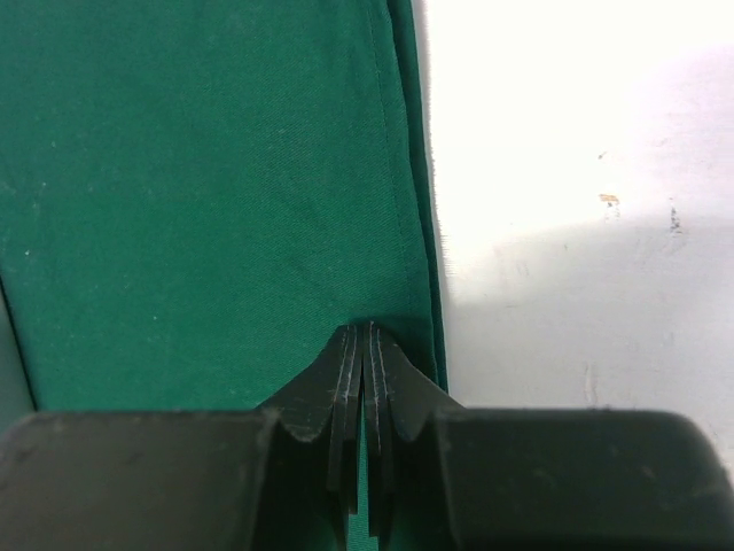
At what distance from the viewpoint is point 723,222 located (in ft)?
0.36

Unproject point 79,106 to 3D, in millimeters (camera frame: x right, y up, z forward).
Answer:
(-109, 64, 170)

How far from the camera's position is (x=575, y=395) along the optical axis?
0.425ft

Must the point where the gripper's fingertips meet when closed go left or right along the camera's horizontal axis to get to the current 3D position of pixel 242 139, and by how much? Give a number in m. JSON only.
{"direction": "left", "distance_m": 0.037}

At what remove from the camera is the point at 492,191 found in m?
0.13

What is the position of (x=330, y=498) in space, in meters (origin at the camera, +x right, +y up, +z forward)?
(-0.005, -0.030, 0.060)

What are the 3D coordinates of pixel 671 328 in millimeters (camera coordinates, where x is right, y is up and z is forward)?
(81, -14, 117)

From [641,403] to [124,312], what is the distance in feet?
0.62

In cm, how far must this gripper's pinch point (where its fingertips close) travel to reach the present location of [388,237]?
3.3

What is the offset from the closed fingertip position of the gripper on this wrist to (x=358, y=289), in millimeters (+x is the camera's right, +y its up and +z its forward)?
(1, 14, -3)

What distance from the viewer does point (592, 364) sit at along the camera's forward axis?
0.13 metres

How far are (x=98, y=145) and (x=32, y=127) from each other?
0.113 ft

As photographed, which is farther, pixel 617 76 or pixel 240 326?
pixel 240 326

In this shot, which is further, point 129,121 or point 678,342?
point 129,121

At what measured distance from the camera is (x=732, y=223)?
0.355 ft

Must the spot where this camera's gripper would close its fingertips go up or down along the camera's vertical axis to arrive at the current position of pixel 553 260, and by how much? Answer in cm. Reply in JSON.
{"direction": "up", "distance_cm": 2.3}

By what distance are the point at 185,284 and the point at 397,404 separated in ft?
0.40

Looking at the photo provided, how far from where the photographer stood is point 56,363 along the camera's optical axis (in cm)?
21.0

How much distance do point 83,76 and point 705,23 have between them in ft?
0.64

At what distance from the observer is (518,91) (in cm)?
11.9

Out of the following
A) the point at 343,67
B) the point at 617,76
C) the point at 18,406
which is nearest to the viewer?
the point at 617,76

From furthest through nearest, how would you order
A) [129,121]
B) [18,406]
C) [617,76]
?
[18,406] → [129,121] → [617,76]

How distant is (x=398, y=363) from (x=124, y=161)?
13.3 centimetres

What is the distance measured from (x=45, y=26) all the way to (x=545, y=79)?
0.575ft

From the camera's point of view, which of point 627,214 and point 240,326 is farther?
point 240,326

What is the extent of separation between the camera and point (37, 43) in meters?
0.17

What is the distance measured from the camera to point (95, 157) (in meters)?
0.17
